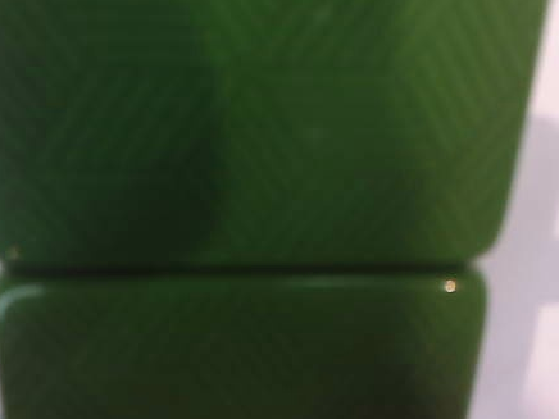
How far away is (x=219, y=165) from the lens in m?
0.047

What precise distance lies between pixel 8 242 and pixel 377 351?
0.035 m

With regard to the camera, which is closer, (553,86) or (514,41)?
(514,41)

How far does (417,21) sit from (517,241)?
7.0 centimetres

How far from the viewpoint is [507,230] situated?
102 mm

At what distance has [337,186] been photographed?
1.93 inches

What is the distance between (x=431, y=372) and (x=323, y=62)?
0.033m

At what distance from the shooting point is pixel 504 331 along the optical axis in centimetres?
11.1

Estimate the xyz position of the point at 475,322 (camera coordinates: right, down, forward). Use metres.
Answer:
(0.019, 0.011, 0.057)

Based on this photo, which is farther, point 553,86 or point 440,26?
point 553,86

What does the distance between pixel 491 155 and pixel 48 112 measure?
1.42 inches

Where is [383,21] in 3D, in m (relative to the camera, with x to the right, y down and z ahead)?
(0.008, -0.014, 0.043)

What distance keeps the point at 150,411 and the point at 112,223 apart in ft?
0.067

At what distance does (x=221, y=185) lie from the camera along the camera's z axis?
0.048m

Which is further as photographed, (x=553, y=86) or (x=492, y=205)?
(x=553, y=86)

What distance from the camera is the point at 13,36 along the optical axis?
41 millimetres

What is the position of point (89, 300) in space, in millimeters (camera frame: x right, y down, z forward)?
(-17, 8, 51)

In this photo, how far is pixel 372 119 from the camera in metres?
0.047

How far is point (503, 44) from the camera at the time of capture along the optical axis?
0.045 meters

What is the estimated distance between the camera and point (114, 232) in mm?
48
